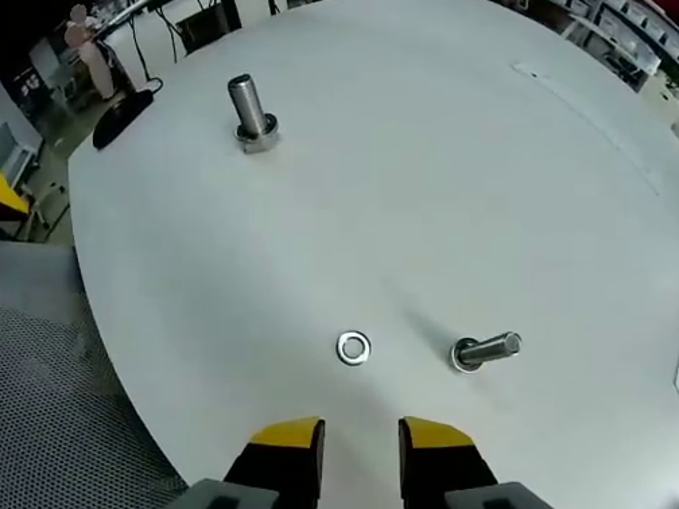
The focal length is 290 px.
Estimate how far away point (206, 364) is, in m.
0.158
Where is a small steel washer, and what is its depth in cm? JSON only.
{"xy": [346, 337], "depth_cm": 16.1}
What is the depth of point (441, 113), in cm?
21.6
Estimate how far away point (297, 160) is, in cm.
20.2
